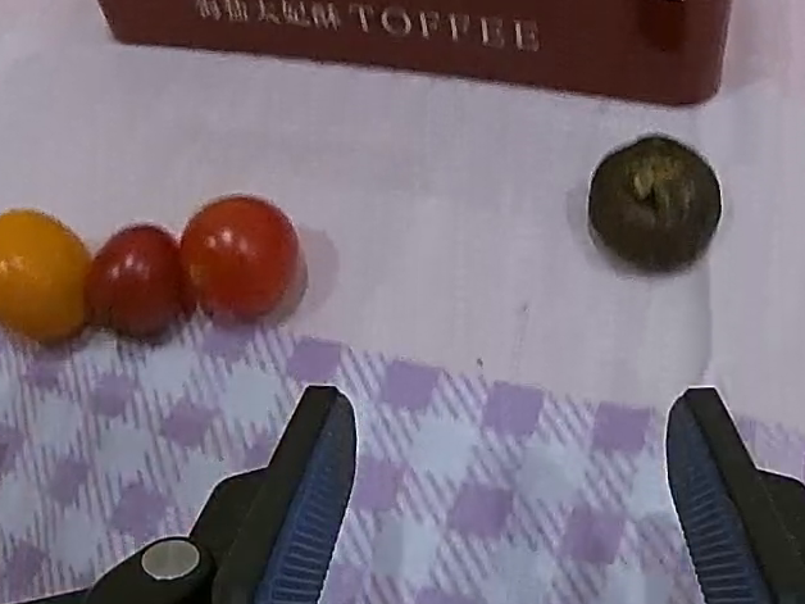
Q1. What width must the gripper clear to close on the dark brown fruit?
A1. About 34 millimeters, judging by the image.

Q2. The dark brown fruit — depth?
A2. 190 millimeters or so.

